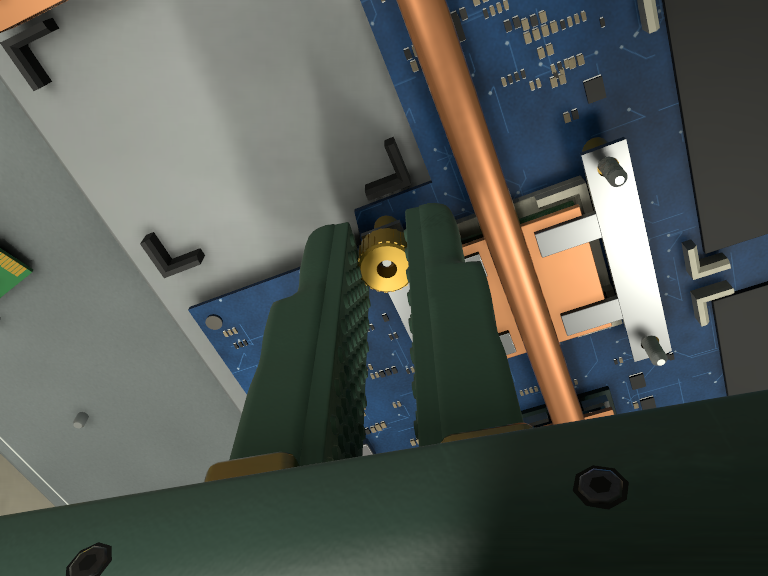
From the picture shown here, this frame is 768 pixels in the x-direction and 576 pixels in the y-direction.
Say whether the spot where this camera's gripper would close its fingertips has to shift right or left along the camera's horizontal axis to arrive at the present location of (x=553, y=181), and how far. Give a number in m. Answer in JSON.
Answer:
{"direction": "right", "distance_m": 0.041}

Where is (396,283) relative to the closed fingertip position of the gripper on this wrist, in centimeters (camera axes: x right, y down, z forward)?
(0.2, 0.8, -0.5)

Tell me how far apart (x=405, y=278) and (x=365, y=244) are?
0.012 m

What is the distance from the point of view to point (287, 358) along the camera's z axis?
0.351 feet

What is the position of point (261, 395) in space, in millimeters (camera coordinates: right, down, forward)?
(-19, 17, 100)

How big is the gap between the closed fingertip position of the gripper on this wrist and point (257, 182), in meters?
0.039

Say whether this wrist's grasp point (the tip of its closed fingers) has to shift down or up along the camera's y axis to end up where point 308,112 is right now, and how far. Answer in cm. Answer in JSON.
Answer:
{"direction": "up", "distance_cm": 3.3}

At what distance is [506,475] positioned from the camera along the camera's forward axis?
0.200 ft

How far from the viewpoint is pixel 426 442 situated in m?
0.085

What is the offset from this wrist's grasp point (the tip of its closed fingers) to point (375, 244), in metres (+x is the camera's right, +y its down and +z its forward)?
(-0.003, -0.001, -0.009)

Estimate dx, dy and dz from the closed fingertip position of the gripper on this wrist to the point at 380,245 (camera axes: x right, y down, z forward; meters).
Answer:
(-0.001, -0.001, -0.010)

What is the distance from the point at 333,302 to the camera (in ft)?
0.392

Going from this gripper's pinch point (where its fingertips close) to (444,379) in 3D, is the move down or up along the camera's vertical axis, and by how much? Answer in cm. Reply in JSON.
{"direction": "down", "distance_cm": 2.2}

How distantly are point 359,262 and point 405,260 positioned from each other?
0.41 inches

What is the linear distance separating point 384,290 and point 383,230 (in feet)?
0.046

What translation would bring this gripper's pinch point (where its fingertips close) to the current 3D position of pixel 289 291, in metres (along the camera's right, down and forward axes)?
(-0.026, 0.010, 0.022)

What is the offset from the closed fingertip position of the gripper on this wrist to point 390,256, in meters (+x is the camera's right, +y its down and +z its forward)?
(0.001, 0.002, -0.009)

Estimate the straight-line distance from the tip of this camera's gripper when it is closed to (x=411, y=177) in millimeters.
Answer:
22

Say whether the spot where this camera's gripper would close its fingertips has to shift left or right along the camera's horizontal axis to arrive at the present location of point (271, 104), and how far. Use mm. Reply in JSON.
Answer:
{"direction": "left", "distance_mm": 28}

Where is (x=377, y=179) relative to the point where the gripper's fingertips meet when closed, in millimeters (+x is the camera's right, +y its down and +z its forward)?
(-2, -19, 10)
